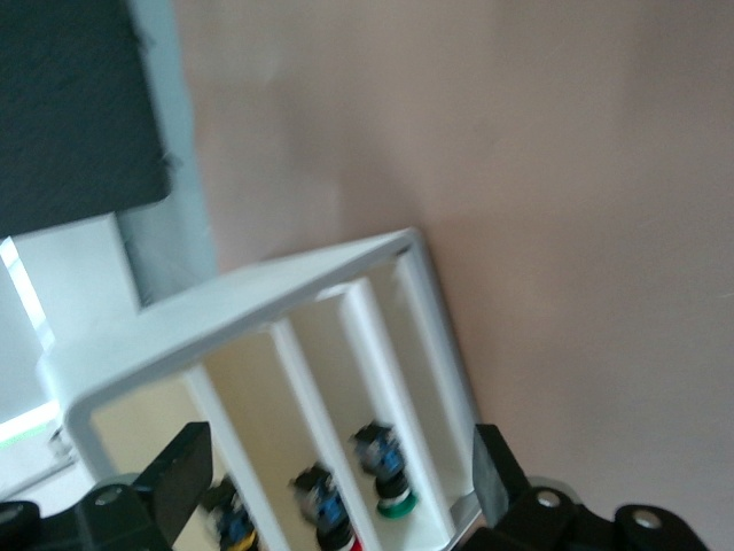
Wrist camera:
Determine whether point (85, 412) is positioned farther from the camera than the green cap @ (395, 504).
no
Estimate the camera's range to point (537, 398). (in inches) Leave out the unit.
14.8
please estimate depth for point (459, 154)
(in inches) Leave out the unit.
13.7
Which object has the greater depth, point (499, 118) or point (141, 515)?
point (499, 118)
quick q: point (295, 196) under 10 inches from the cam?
no
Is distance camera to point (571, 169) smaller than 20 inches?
yes
